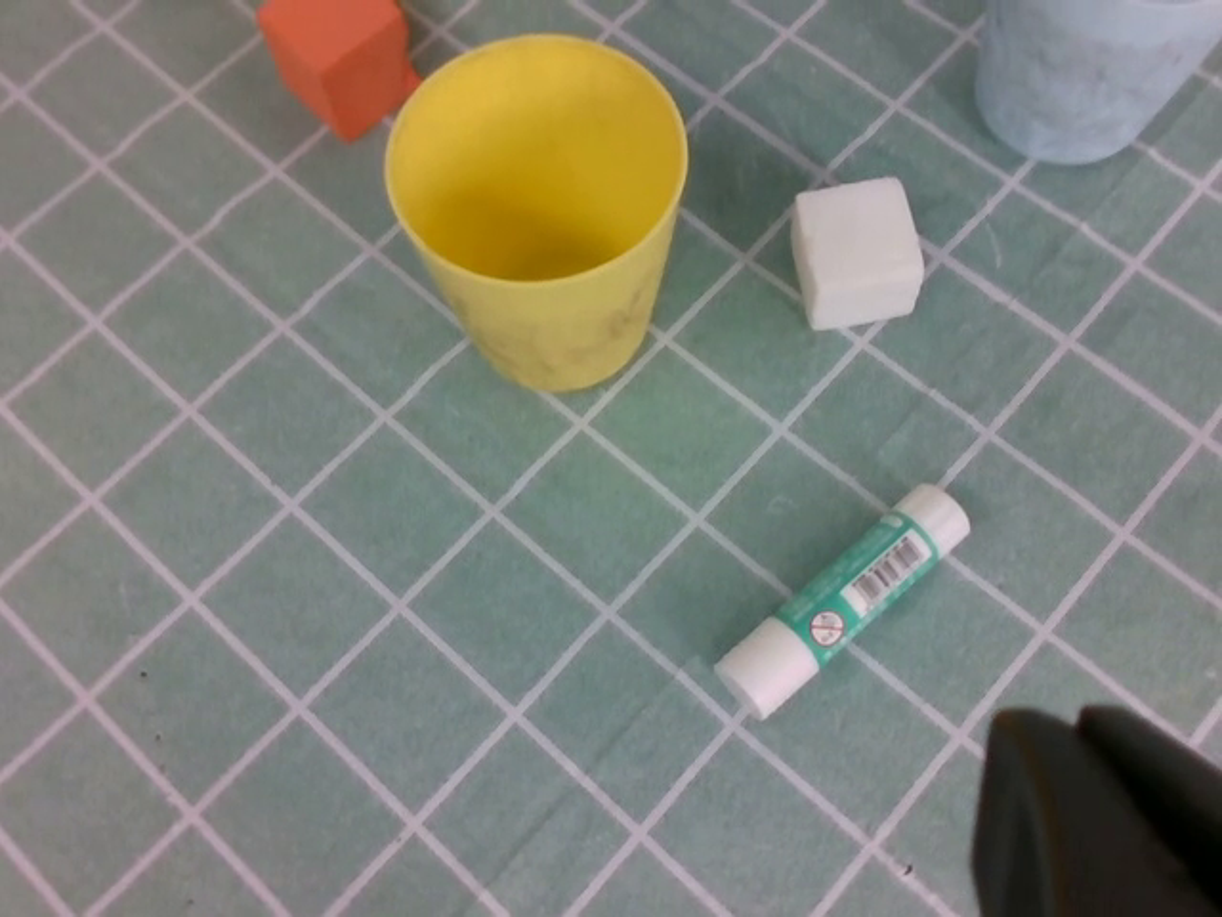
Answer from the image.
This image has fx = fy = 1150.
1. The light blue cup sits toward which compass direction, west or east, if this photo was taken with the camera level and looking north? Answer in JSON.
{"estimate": "east"}
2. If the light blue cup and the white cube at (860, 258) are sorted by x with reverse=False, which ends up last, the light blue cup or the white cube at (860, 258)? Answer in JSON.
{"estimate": "the light blue cup"}
